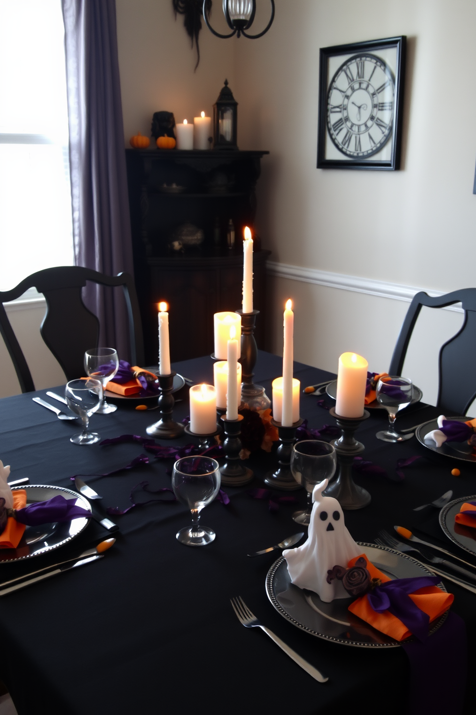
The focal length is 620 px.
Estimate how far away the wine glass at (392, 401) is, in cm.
147.5
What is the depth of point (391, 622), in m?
0.878
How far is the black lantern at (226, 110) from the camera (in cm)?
338.3
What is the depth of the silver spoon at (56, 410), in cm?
170.3
